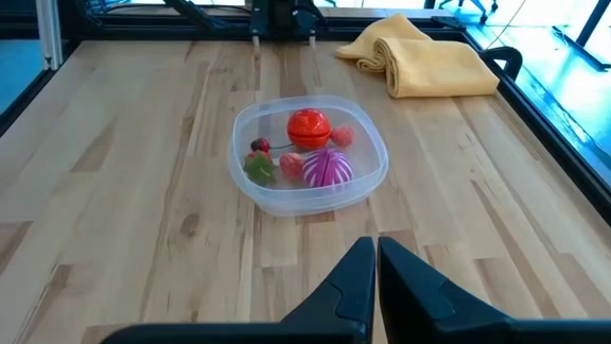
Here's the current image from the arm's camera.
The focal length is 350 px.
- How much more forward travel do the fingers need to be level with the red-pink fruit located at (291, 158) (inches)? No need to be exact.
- approximately 12 inches
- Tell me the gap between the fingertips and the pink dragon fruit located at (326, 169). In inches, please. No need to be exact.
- approximately 11 inches
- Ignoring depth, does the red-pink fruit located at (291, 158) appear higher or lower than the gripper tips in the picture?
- higher
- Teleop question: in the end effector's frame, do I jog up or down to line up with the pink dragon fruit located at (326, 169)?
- down
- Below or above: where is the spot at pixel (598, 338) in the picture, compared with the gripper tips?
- below
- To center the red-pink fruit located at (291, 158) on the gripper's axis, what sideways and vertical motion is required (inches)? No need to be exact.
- left 3 inches; down 2 inches
